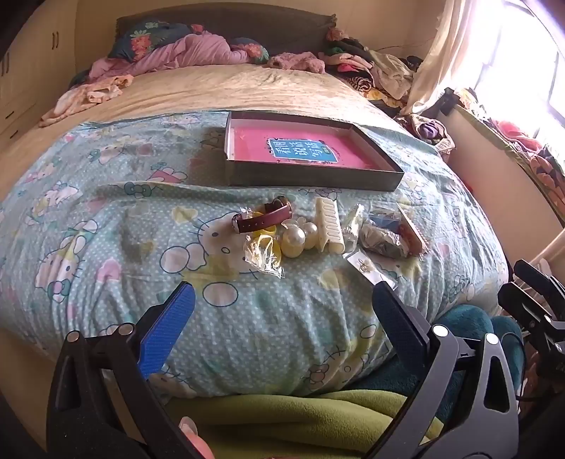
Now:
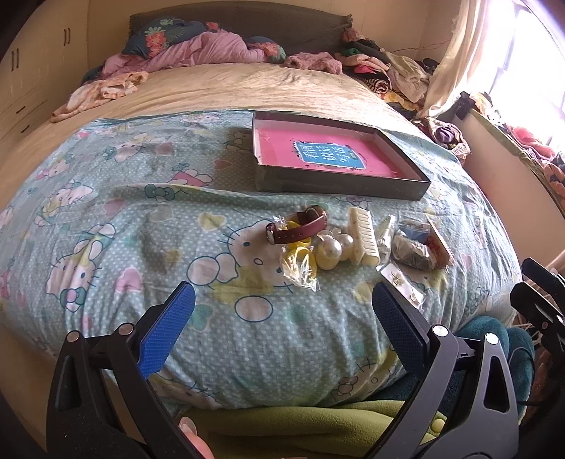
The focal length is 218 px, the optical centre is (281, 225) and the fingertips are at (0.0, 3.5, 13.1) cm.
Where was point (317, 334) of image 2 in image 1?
[282, 320]
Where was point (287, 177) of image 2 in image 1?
[256, 172]
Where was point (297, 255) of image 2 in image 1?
[260, 242]
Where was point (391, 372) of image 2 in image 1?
[365, 360]
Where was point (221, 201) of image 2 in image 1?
[193, 195]
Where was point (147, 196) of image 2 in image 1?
[126, 194]
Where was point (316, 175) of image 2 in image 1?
[286, 169]
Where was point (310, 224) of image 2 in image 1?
[273, 213]
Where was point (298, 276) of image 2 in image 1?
[261, 262]
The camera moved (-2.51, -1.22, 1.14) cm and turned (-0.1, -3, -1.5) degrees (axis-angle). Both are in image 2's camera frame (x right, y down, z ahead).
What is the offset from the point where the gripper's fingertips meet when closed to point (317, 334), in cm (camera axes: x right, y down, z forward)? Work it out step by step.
Same point in image 1: (282, 320)
Lens distortion: too large to triangulate
Estimated depth ≈ 18.5 cm
Right of the camera ≈ 3.3 cm
Down from the camera ≈ 10.3 cm
Offset = (right, down, depth) - fingertips = (3.3, 10.3, 18.5) - (0.0, 3.5, 13.1) = (3.3, 6.8, 5.4) cm
Between the fingers? no
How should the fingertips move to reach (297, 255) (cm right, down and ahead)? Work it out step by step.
Same point in image 1: (260, 242)
Lens distortion: small
Corrected for the turn = (260, 242) rotated by (0.1, 3, 1.5) degrees = (271, 241)
Parallax in x = 271 - 297 = -26 px
Pixels from centre = 271 - 281 = -10 px
Depth = (focal length × move right - pixels from centre × move ahead) / parallax = (218 × (-2.51) - (-10) × 1.14) / (-26) = (-547.18 - (-11.4)) / (-26) = -535.78 / (-26) = 20.6 cm
Right of the camera = (x - centre x) × depth / focal length = (297 - 281) × 20.6 / 218 = 1.5 cm
Down from the camera = (y - centre y) × depth / focal length = (255 - 225) × 20.6 / 218 = 2.8 cm
Offset = (right, down, depth) - fingertips = (1.5, 2.8, 20.6) - (0.0, 3.5, 13.1) = (1.5, -0.7, 7.5) cm
Between the fingers? no
